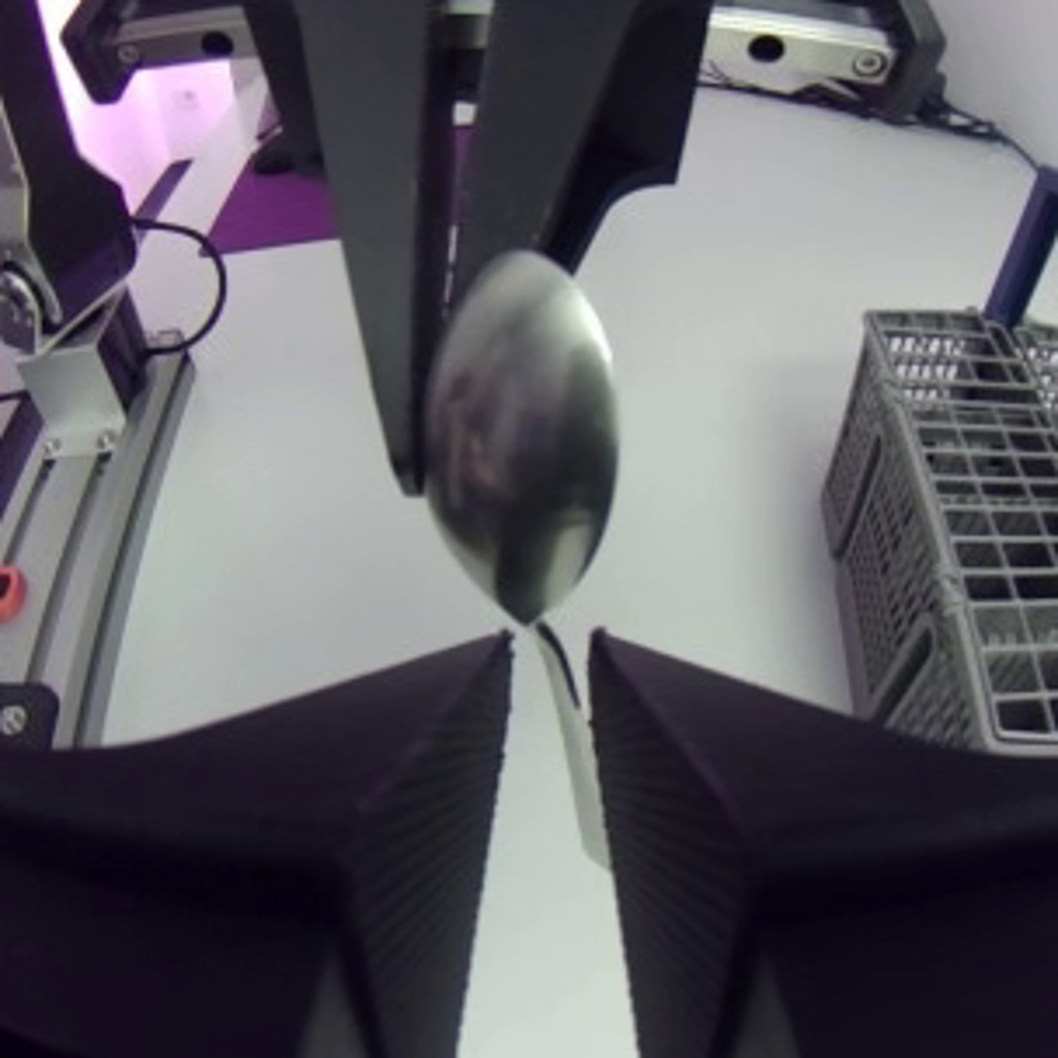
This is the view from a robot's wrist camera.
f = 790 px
Input: Set the gripper width for the spoon: how wide is it?
Output: A gripper closing on the spoon needs an opening of about 0.020 metres.
Input: If you measured the spoon with a tape, what would you get along its longest side?
Output: Measured along its longest side, the spoon is about 0.041 metres.
